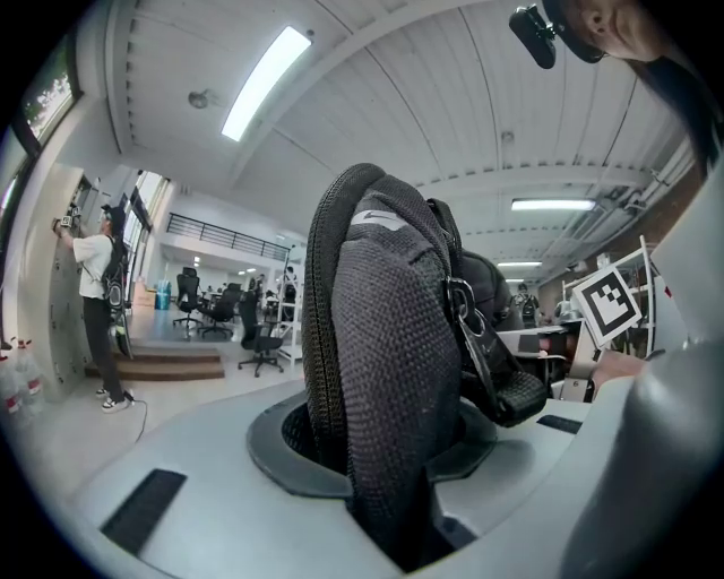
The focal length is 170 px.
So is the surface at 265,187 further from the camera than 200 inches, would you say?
Nope.

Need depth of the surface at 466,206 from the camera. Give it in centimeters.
~232.4 centimeters.

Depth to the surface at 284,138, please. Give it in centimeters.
~138.5 centimeters.

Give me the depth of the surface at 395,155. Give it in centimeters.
~161.4 centimeters.

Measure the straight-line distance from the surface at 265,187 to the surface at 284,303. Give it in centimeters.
~190.2 centimeters.

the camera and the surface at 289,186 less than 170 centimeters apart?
Nope.

